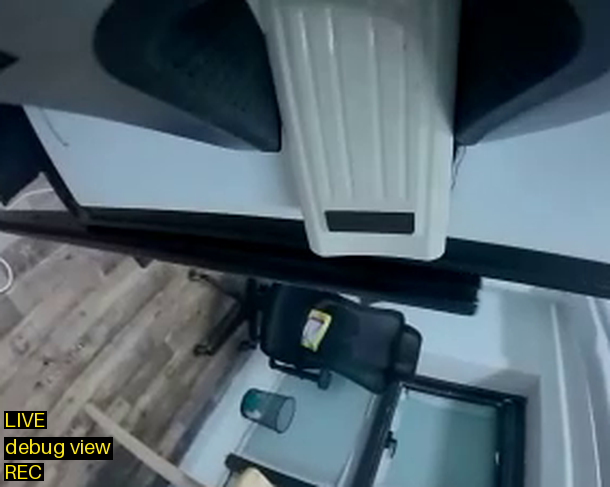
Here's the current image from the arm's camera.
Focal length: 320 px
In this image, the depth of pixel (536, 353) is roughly one hundred sixty-seven centimetres.
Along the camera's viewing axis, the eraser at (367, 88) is nine centimetres out.
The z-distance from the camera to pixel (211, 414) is one hundred seventy-three centimetres.
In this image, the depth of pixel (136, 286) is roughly one hundred thirty centimetres.
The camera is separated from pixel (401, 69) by eight centimetres.
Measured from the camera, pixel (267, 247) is twenty centimetres away.
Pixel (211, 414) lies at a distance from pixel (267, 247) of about one hundred eighty-nine centimetres.
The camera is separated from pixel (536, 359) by one hundred sixty-three centimetres.
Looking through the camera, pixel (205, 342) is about one hundred sixty-seven centimetres away.
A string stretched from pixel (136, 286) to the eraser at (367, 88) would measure one hundred forty-two centimetres.
